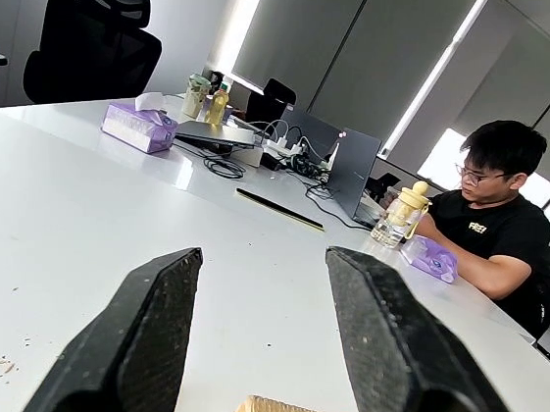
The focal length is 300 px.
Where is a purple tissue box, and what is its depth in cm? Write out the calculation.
Location: (149, 130)
Opposite edges: (132, 145), (145, 111)
Size in the image = √((145 − 132)² + (145 − 111)²) = 36 px
Physical size ≈ 6.8 cm
Distance from the camera = focal length × physical size / size in the image = 300 × 6.8 / 36 = 56.7 cm
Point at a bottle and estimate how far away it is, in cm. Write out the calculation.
Location: (406, 211)
Opposite edges: (384, 244), (426, 182)
Size in the image = √((426 − 384)² + (244 − 182)²) = 75 px
Physical size ≈ 18.6 cm
Distance from the camera = focal length × physical size / size in the image = 300 × 18.6 / 75 = 74.4 cm
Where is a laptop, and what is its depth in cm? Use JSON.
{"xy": [356, 150], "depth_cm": 93.8}
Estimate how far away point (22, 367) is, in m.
0.169
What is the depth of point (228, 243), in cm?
40.8
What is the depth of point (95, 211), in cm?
33.1
